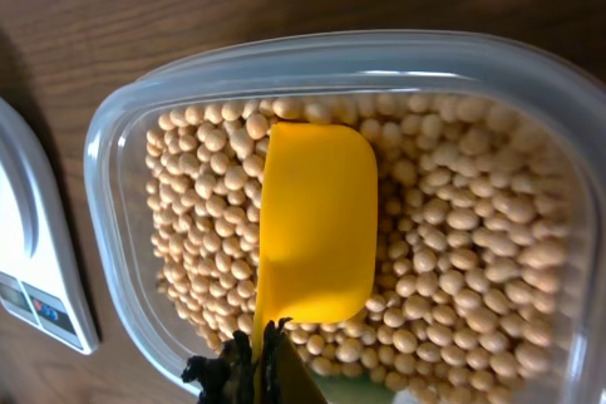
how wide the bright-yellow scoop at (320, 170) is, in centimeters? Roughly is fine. 3 centimeters.
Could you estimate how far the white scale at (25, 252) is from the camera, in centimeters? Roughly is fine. 31 centimeters.
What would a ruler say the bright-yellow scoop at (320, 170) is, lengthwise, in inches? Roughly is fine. 2 inches.
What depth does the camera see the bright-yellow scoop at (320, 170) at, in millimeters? 110 millimeters.
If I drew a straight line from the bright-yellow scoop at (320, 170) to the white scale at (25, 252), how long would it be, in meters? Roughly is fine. 0.28 meters.
